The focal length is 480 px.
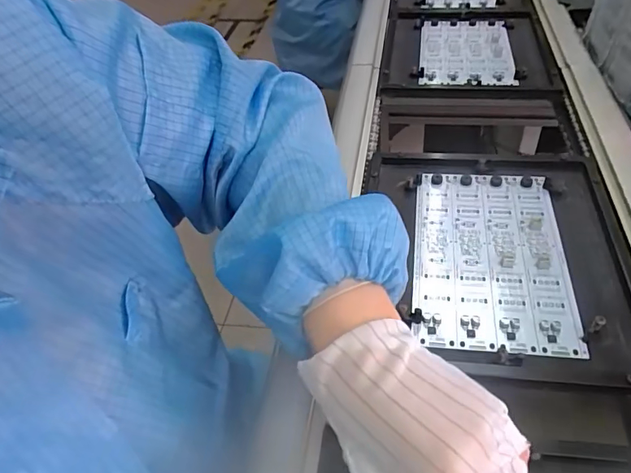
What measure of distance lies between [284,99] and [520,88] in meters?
0.40

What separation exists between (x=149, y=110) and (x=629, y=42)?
1.942 ft

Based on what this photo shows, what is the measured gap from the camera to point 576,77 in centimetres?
60.5

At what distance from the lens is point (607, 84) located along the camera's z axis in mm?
584

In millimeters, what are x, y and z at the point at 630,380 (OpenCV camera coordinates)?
(217, 99, 311)

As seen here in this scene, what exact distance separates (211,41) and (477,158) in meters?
0.30

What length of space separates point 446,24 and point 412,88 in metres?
0.24

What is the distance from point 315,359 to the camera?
0.817ft

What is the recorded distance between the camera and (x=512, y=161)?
1.643ft

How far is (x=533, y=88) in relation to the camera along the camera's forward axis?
0.60m

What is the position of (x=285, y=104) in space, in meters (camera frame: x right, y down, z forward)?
(-0.021, -0.095, 0.346)

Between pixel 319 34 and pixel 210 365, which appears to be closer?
pixel 210 365

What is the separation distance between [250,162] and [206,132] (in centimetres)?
3.3

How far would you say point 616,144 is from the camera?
0.50 m

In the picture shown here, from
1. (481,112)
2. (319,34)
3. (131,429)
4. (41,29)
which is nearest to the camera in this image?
(41,29)

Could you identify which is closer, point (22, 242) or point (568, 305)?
point (22, 242)

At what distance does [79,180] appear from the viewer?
227 millimetres

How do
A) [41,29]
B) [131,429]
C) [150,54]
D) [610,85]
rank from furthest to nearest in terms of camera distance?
[610,85], [150,54], [131,429], [41,29]

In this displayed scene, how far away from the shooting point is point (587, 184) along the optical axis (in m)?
0.46

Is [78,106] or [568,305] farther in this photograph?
[568,305]

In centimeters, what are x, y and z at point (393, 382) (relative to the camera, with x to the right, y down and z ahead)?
(3.9, 7.2, 23.2)

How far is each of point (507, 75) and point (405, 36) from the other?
0.647 feet

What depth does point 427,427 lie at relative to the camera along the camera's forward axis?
21.6cm
